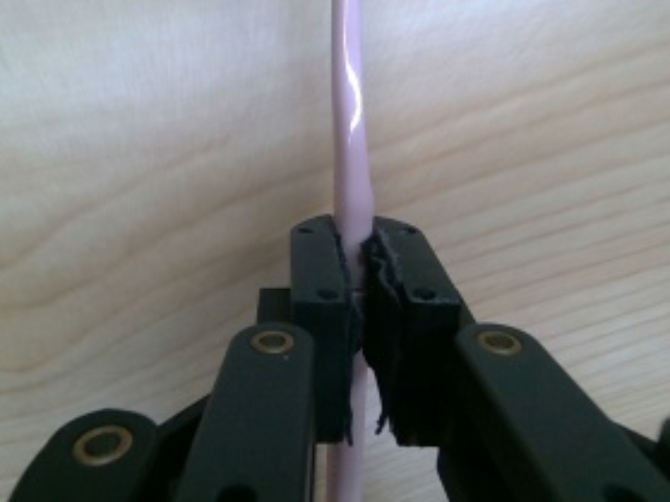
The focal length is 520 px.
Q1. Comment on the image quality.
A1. Slightly soft and low-resolution

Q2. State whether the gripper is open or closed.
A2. Nearly closed, around a thin object

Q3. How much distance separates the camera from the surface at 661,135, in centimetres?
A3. 13.8cm

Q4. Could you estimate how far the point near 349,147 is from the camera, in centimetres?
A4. 10.9cm

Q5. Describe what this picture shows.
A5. A black gripper with worn finger pads is positioned around a thin, glossy pale pink rod-like object on a light wood-grain surface.

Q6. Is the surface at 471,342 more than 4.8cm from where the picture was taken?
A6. yes

